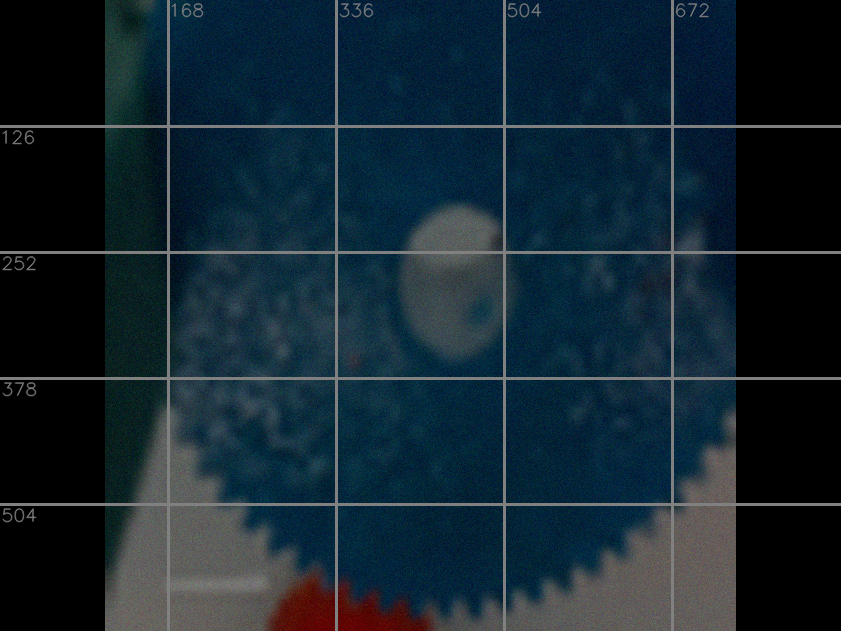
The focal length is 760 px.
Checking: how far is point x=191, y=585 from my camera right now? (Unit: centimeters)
31.3
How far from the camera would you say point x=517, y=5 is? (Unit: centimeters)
8.4
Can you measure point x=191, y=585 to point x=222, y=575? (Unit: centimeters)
1.6
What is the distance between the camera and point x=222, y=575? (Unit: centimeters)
31.1
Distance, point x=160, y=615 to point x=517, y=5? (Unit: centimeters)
31.8
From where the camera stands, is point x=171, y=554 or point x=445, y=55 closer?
point x=445, y=55
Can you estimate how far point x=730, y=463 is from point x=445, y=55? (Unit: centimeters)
26.1
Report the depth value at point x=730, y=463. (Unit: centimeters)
29.7
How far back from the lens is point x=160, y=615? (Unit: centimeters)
31.8
